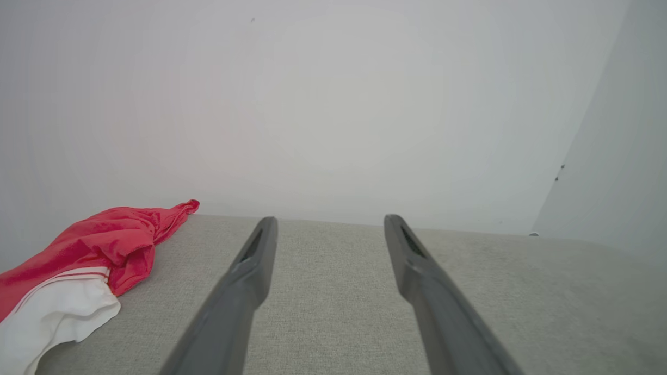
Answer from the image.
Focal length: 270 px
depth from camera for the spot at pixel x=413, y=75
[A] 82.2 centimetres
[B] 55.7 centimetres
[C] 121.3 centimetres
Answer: [B] 55.7 centimetres
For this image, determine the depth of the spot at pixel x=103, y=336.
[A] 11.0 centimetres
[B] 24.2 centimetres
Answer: [B] 24.2 centimetres
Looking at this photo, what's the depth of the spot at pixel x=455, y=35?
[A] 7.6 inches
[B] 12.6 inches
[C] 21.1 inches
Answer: [C] 21.1 inches
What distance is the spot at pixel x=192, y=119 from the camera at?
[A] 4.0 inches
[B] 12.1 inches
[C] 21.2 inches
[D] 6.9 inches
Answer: [C] 21.2 inches
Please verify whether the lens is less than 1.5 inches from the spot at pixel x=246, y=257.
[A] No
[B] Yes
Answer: [A] No
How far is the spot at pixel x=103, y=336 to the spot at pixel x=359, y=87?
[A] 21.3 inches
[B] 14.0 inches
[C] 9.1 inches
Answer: [A] 21.3 inches
